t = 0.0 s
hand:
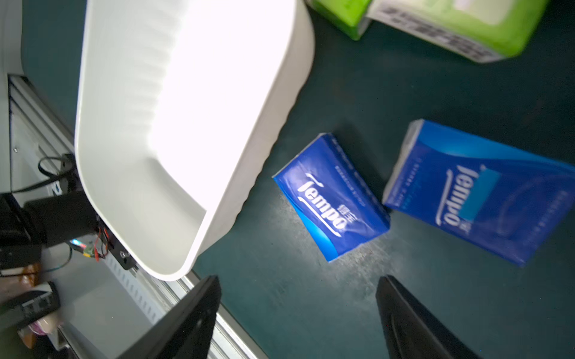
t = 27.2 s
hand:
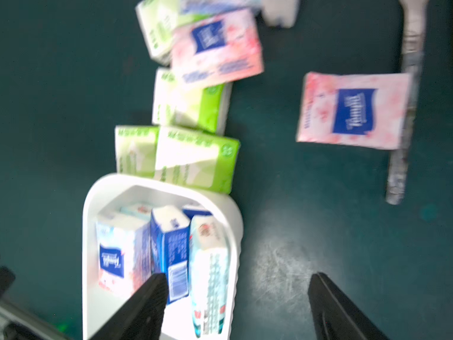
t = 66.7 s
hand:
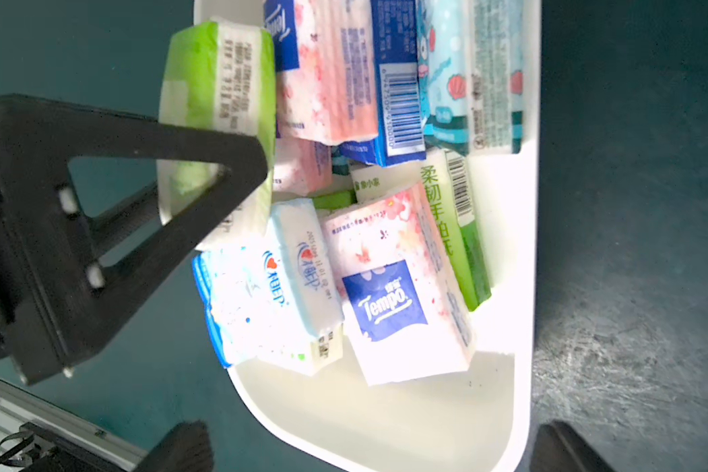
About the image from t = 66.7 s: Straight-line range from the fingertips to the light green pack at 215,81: 130 millimeters.
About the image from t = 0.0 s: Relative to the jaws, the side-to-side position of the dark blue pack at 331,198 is 23 millimeters to the right.
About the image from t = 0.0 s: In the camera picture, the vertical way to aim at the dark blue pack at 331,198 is up.
